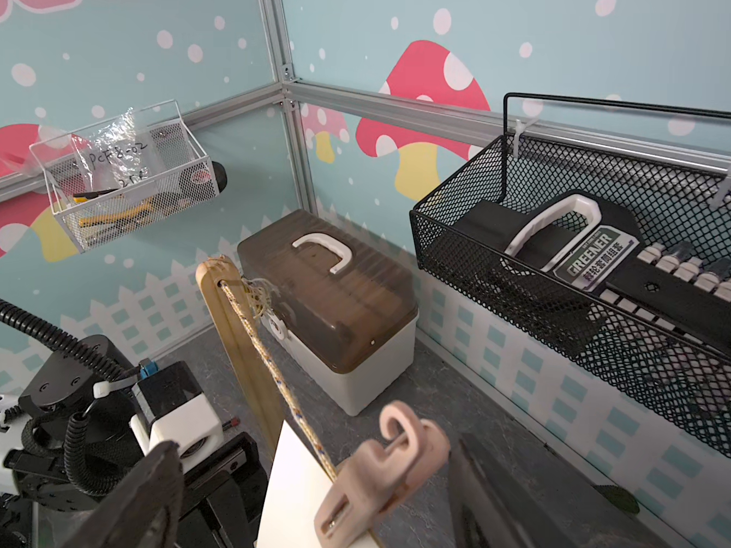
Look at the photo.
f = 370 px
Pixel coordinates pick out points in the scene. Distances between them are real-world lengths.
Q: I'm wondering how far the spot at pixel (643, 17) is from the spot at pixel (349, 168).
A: About 19.7 inches.
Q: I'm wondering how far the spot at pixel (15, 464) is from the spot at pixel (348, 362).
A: About 15.4 inches.
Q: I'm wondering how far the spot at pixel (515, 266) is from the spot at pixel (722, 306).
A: About 5.2 inches.
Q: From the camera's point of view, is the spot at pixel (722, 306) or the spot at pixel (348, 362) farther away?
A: I think the spot at pixel (348, 362).
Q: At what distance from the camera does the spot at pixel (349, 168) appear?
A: Estimated at 30.2 inches.
